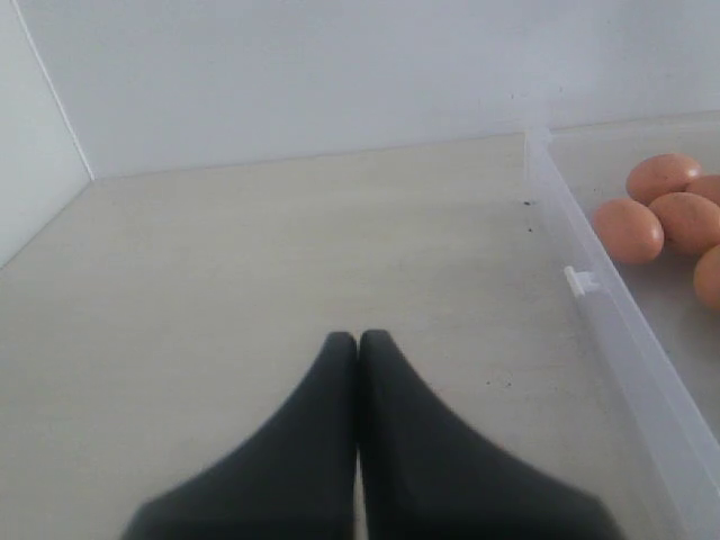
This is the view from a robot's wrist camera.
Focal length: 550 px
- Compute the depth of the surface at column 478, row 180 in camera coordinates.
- 45.6 cm
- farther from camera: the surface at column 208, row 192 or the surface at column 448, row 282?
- the surface at column 208, row 192
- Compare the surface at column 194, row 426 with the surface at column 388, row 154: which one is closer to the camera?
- the surface at column 194, row 426
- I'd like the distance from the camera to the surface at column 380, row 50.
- 48.1 cm
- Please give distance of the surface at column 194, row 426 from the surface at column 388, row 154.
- 32.4 cm
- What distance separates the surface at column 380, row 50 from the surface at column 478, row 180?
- 14.3 cm
